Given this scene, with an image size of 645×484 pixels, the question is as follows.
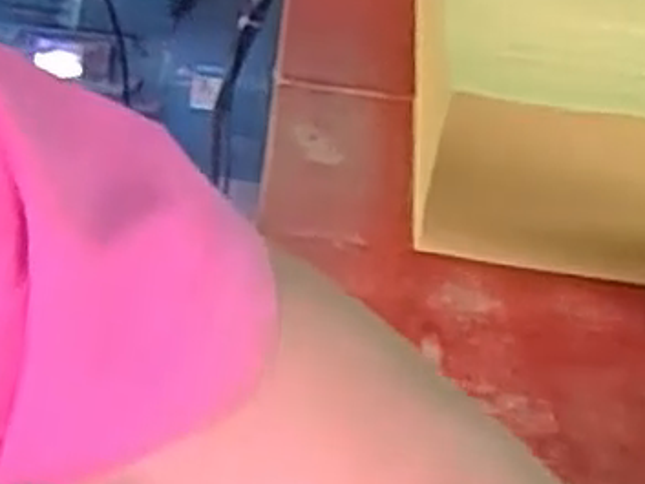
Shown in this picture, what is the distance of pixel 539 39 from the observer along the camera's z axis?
633mm

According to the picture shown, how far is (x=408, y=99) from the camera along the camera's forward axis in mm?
751

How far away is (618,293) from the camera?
2.188ft

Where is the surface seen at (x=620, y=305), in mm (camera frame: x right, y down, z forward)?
(152, 32, 661)

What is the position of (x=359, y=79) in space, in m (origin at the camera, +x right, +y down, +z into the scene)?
(0.022, -0.099, 0.754)

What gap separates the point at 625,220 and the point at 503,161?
0.072 m

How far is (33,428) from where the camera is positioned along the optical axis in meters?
0.283

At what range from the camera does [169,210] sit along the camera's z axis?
293mm

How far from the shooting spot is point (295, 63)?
761 mm

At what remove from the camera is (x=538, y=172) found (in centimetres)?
60.1

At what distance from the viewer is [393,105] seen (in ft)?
2.467

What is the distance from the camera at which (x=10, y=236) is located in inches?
10.06

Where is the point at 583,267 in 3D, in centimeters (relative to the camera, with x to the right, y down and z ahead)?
(13.3, 1.2, 65.9)
